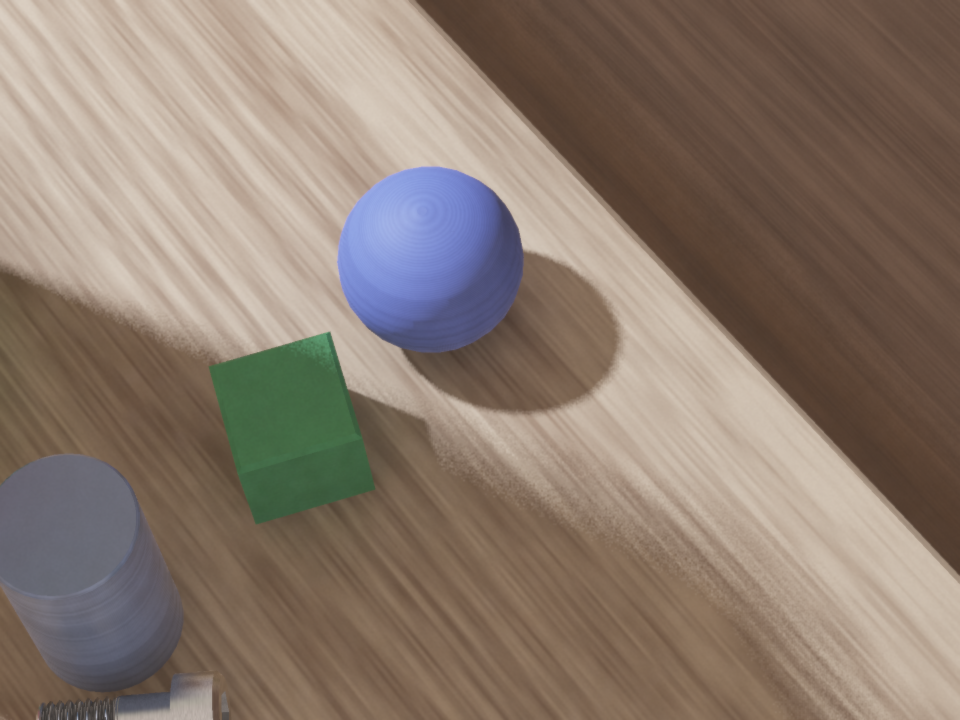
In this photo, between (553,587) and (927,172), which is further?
(927,172)

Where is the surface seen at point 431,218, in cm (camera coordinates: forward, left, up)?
(54.4, 1.0, 2.9)

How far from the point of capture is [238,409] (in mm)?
542

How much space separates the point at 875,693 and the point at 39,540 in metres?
0.169

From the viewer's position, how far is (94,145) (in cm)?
60.7

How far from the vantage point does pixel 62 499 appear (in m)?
0.509

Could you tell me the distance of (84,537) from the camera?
0.505m

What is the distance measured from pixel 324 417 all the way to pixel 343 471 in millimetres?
15

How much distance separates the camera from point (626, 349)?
22.50 inches

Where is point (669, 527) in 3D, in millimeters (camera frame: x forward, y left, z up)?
(551, -40, -35)

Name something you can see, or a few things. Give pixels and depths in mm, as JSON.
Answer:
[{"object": "ball", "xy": [430, 259], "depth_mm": 543}, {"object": "cube", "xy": [292, 428], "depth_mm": 539}]

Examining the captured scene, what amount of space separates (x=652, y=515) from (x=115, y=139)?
15.7 centimetres

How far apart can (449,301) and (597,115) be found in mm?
802

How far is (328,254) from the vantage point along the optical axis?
1.931 ft

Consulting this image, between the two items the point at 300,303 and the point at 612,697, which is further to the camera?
the point at 300,303

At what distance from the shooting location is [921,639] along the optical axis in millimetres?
535

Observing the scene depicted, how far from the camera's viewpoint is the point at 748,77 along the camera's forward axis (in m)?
1.145
